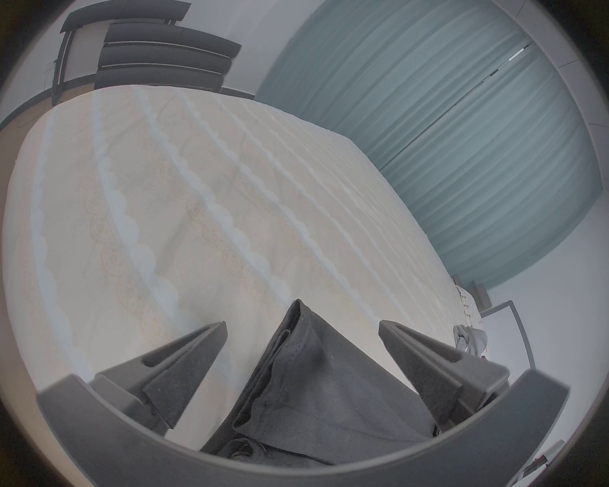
> Which is nearer to us in this shot, the spot at pixel (201, 120) or the spot at pixel (238, 274)?
the spot at pixel (238, 274)
> Depth reading at the spot at pixel (225, 145), in millimetres?
203 mm
> Which lies at the greater depth: the spot at pixel (210, 117) or the spot at pixel (258, 123)?
the spot at pixel (258, 123)
> From the camera's point of view, is the spot at pixel (405, 159) or the spot at pixel (185, 283) farther away?
the spot at pixel (405, 159)
